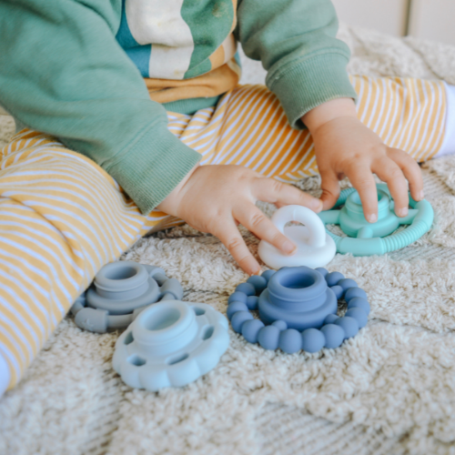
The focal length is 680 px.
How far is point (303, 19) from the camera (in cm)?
67.6
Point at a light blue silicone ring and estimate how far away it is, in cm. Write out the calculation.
Position in the image: (379, 229)
Opposite edges: (325, 224), (432, 222)
Span in pixels = √((432 − 325)² + (224 − 222)²) = 107 px
Actual span ≈ 8.8 cm
Depth = focal length × actual span ÷ span in pixels = 680 × 8.8 ÷ 107 = 55.9 cm
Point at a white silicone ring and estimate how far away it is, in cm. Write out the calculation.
Position in the image: (301, 237)
Opposite edges: (261, 240), (334, 242)
Span in pixels = √((334 − 261)² + (242 − 240)²) = 73 px
Actual span ≈ 5.6 cm
Depth = focal length × actual span ÷ span in pixels = 680 × 5.6 ÷ 73 = 52.2 cm
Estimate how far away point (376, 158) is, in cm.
57.3
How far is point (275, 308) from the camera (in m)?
0.455
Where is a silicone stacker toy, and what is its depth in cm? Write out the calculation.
Position in the image: (298, 308)
Opposite edges: (227, 312), (369, 308)
Span in pixels = √((369 − 227)² + (312 − 308)²) = 142 px
Actual span ≈ 9.4 cm
Depth = focal length × actual span ÷ span in pixels = 680 × 9.4 ÷ 142 = 45.0 cm
